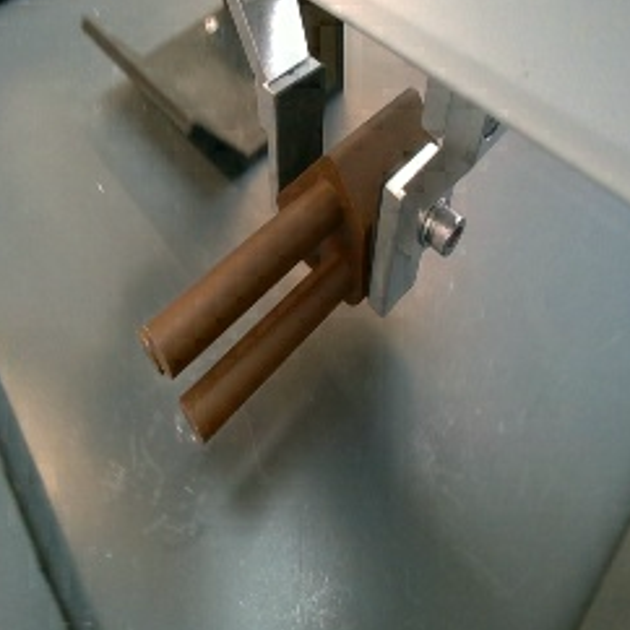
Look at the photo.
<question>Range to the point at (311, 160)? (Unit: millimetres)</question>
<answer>156 mm</answer>
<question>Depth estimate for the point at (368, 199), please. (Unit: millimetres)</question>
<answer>126 mm</answer>
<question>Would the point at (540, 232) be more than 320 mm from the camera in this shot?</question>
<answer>no</answer>
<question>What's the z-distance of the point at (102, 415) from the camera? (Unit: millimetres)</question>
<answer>167 mm</answer>
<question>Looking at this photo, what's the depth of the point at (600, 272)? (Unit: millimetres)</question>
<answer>183 mm</answer>
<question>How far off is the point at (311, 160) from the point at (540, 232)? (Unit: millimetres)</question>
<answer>117 mm</answer>
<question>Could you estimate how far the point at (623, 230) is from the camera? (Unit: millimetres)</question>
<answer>193 mm</answer>
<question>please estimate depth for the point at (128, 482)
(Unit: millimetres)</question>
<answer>153 mm</answer>
